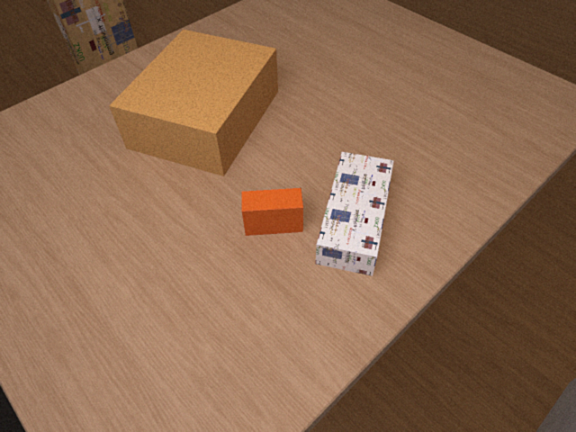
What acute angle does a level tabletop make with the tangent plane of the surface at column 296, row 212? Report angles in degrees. 89°
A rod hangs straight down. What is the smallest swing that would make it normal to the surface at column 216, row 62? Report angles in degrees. 0°
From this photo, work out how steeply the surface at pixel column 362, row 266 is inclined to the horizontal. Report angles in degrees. 90°
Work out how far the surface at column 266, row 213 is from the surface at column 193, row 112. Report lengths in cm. 19.2 cm
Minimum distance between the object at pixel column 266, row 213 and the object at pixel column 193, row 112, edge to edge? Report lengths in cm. 8.5 cm
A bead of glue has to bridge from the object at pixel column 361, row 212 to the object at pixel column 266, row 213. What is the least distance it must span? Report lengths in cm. 2.7 cm
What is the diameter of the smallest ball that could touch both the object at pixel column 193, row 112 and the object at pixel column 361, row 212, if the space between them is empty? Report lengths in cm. 16.1 cm
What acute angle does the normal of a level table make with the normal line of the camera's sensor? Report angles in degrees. 38°
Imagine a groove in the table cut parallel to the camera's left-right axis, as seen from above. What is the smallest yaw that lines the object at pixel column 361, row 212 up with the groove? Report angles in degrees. 75°
